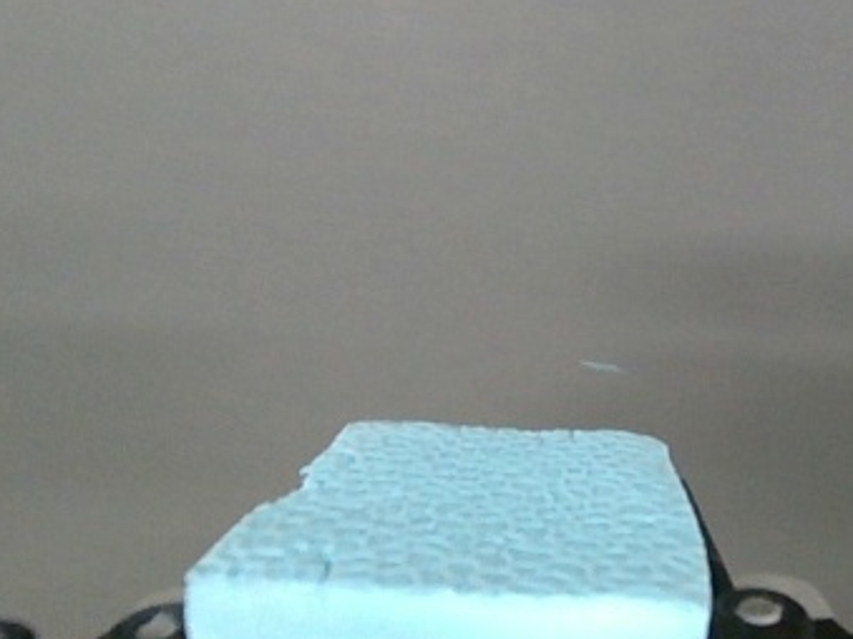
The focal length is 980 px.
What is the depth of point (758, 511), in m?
0.42
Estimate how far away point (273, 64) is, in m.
0.41
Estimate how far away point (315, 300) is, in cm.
42.0
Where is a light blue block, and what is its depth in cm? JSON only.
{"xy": [469, 607], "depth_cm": 10.4}
